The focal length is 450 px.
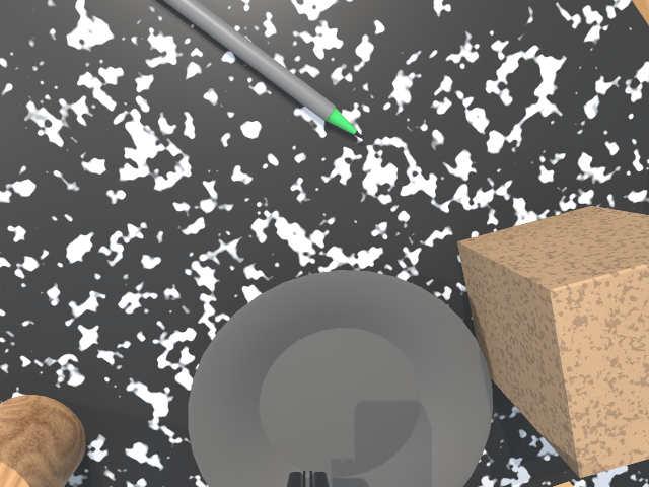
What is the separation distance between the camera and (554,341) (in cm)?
15.5

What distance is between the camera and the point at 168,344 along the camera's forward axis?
23.1 cm

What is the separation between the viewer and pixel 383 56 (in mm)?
212

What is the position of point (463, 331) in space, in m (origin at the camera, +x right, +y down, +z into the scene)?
(0.069, 0.043, 0.223)

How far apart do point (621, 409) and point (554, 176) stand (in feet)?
0.383

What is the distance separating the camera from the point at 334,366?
236mm

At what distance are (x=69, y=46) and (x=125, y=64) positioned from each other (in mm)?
25

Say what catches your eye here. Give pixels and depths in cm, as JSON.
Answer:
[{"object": "cylinder", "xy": [39, 442], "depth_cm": 20.6}, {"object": "pen", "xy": [262, 62], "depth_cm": 20.1}, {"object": "box", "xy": [569, 329], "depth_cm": 15.1}, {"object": "plate", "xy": [342, 388], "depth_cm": 23.8}]

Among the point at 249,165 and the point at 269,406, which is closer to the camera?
the point at 249,165

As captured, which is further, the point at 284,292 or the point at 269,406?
the point at 269,406

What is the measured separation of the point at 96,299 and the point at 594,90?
0.266 meters

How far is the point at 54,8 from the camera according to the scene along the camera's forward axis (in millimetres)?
199

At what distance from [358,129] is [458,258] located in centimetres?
8.3

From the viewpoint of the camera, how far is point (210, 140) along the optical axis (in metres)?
0.214

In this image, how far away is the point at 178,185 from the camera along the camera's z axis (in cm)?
21.7

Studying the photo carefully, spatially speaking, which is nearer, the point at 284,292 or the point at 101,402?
the point at 284,292

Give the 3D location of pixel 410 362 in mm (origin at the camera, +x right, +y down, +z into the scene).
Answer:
(45, 63, 239)

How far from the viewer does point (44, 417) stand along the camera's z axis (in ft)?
0.718
